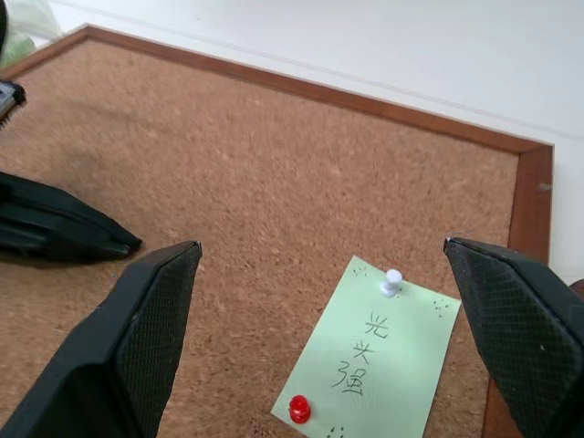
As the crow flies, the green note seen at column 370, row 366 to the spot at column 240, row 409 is 0.052 metres.
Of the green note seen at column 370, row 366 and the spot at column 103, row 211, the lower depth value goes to the green note seen at column 370, row 366.
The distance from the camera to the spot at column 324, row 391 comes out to 0.133 metres.
